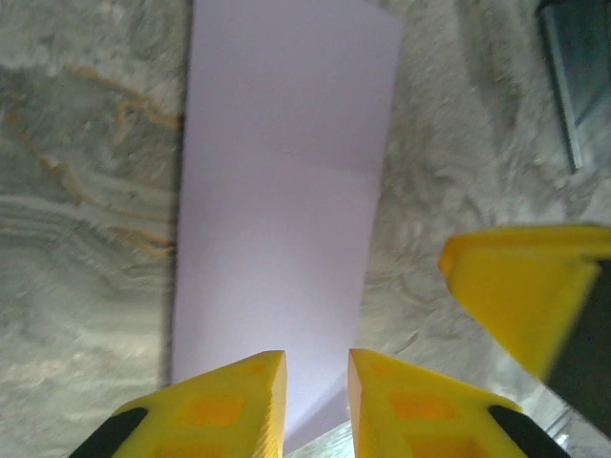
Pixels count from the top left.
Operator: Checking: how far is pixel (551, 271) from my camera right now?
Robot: Approximately 9.9 centimetres.
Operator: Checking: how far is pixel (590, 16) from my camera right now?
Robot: Approximately 23.7 centimetres.
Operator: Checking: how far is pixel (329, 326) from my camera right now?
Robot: Approximately 17.9 centimetres.
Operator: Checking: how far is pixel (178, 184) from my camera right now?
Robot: Approximately 11.8 centimetres.
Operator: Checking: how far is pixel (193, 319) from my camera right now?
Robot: Approximately 13.2 centimetres.
